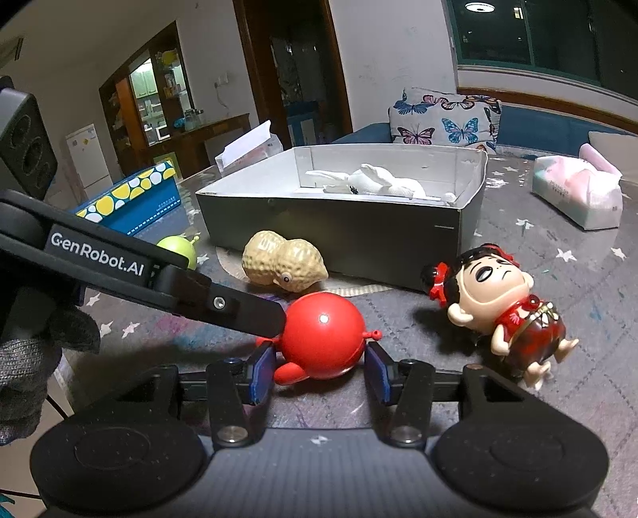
Question: At what distance from the camera does the red round toy at [320, 338] appear?
Answer: 5.1 inches

Question: At what distance from the camera does the blue dotted box at [131, 204] appear?
Answer: 17.6 inches

Question: At what distance from the camera does the surface at [229, 228] appear?
Answer: 12.0 inches

Question: At what distance from the camera does the surface at [343, 189] appear?
Answer: 14.5 inches

Question: At what distance from the camera does the surface at [420, 130] appear?
Answer: 56.6 inches

Question: At what distance from the camera does the surface at [304, 233] appear?
Answer: 9.6 inches

Question: Taking the surface at [545, 398] as the reference, how far behind it is the surface at [547, 110] in depth?
Answer: 48.3 inches

